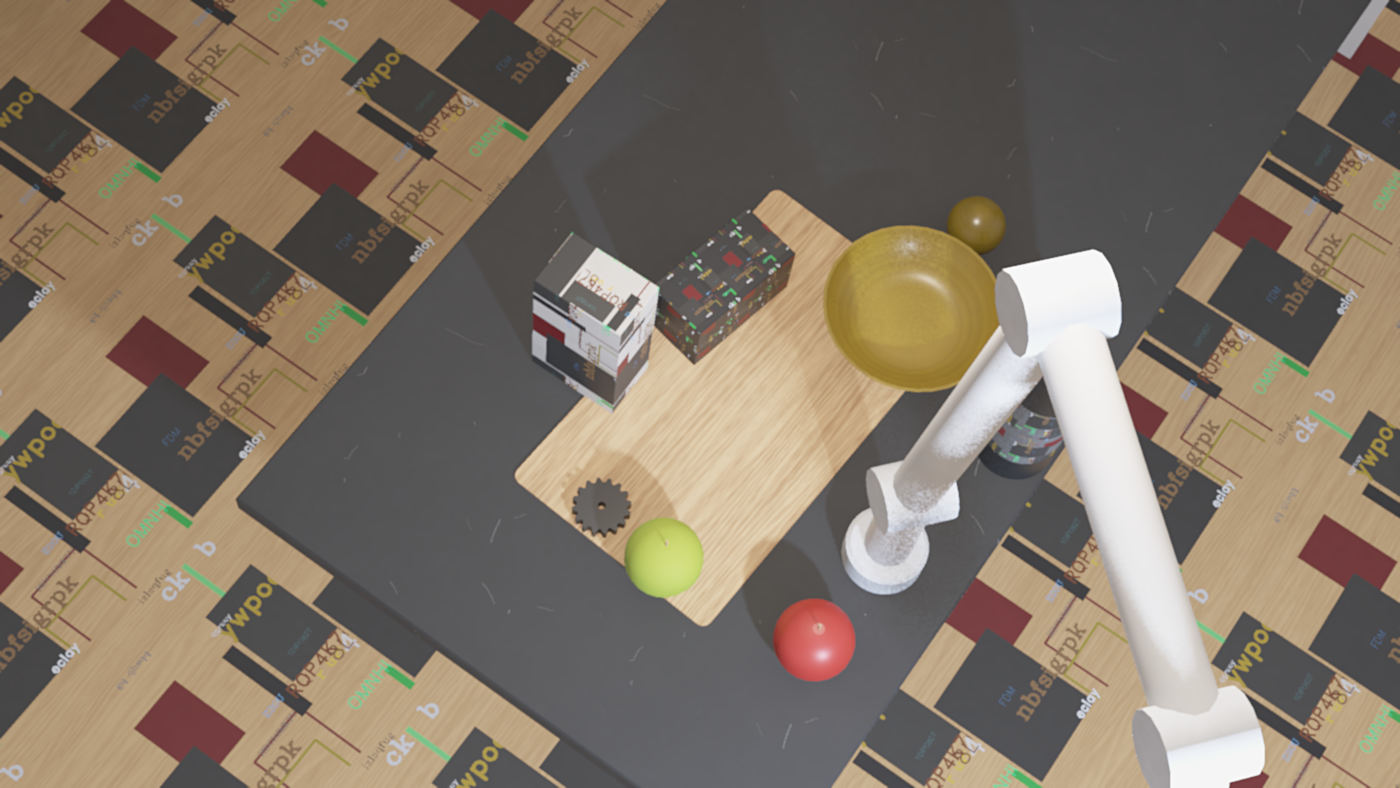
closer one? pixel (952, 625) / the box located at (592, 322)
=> The box located at (592, 322).
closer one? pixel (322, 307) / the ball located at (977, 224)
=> The ball located at (977, 224).
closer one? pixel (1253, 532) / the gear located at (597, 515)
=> The gear located at (597, 515).
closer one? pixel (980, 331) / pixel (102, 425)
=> Pixel (980, 331).
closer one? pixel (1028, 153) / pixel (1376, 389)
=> Pixel (1028, 153).
